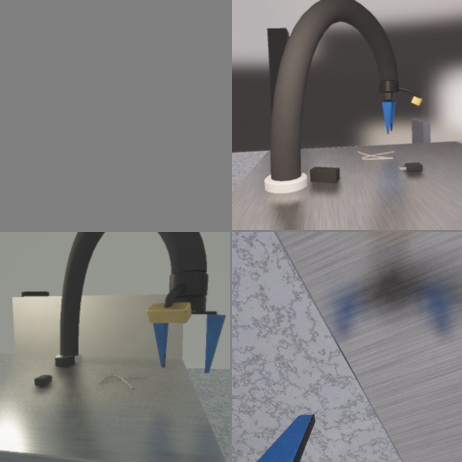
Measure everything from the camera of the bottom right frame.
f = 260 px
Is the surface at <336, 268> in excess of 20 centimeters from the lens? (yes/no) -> No.
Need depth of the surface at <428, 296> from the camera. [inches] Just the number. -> 5.7
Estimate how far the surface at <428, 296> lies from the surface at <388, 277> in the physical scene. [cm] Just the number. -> 2.6
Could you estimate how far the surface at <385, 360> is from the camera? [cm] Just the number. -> 16.8
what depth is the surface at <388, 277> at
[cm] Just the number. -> 14.4
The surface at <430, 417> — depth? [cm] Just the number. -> 18.4
